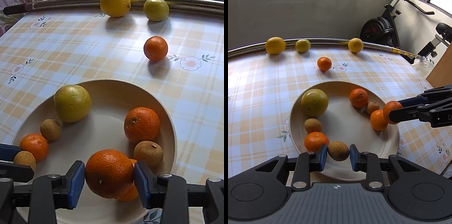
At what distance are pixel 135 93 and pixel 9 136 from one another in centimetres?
19.5

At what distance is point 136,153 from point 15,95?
0.26m

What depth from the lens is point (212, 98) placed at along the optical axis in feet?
0.85

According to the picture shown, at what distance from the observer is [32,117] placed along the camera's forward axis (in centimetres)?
28.4

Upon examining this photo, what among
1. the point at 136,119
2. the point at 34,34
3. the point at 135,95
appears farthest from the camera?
the point at 34,34

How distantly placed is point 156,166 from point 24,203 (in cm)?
15.1

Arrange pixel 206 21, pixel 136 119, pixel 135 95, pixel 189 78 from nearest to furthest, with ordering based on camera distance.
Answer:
pixel 136 119 → pixel 135 95 → pixel 189 78 → pixel 206 21

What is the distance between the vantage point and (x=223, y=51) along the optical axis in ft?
0.99

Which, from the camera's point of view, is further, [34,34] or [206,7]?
[34,34]

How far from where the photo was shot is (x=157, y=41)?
303mm

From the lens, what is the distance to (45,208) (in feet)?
0.23

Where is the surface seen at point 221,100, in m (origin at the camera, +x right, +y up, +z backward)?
(0.135, 0.014, -0.254)

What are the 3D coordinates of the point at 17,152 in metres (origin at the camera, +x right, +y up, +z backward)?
(-0.103, -0.045, -0.228)

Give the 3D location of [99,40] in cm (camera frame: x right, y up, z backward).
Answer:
(-2.2, 13.0, -39.6)

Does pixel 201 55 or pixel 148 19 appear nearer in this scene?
pixel 201 55

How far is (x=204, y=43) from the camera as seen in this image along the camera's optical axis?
322 mm

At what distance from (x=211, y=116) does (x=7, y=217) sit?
235 millimetres

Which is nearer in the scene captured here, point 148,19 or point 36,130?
point 36,130

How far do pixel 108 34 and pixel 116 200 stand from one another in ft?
0.99

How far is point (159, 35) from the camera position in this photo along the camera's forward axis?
36.3cm

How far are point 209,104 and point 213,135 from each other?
0.04 m

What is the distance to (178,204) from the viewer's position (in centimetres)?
7.2

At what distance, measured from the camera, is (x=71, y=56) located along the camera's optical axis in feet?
1.28
